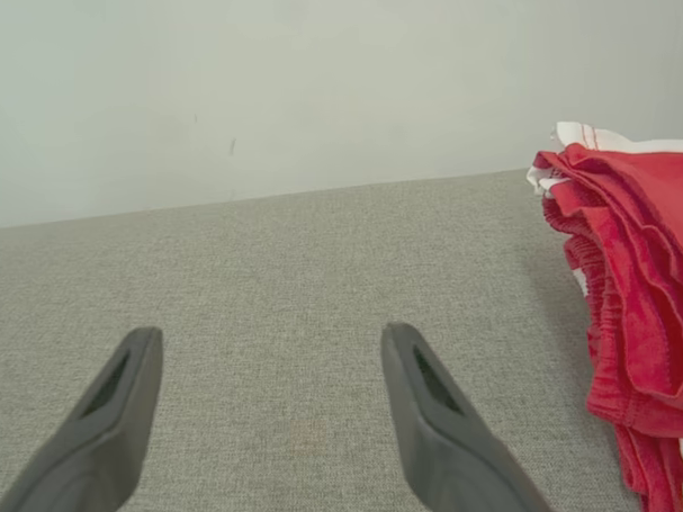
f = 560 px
camera to pixel (147, 494) longer than camera to pixel (2, 125)? True or false? Answer: False.
distance from camera to pixel (281, 172)? Roughly is fine. Answer: 0.65 m.
Is pixel (487, 503) at less than 0.2 m from the camera? True or false? Answer: True.
Which sits closer to the camera, pixel (661, 127) or pixel (401, 389), in this frame? Answer: Pixel (401, 389).
What's the range from the camera to pixel (649, 321)? Roughly is fine. Answer: 0.19 m.
